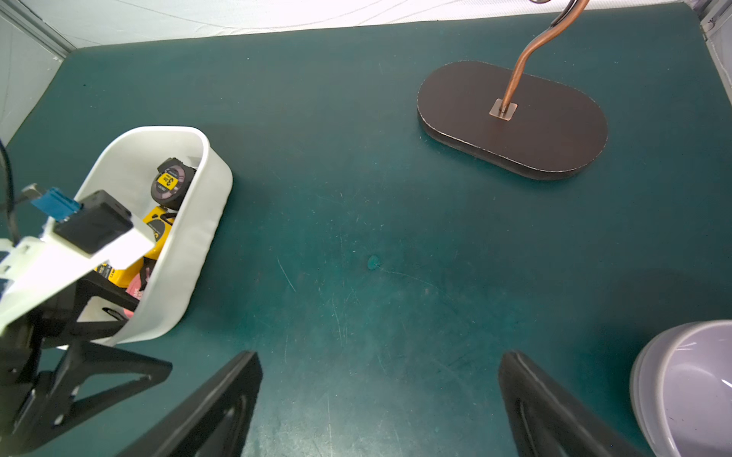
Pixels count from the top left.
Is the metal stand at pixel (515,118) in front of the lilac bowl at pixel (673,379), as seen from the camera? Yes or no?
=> No.
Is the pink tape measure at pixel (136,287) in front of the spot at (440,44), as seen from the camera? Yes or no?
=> Yes.
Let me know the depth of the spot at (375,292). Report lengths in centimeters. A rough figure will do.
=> Roughly 28 centimeters.
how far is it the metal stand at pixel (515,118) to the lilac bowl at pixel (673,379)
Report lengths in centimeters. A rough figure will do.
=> Roughly 27 centimeters.
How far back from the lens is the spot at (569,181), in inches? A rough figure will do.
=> Roughly 12 inches.
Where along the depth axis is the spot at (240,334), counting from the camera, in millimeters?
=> Roughly 289 millimeters.
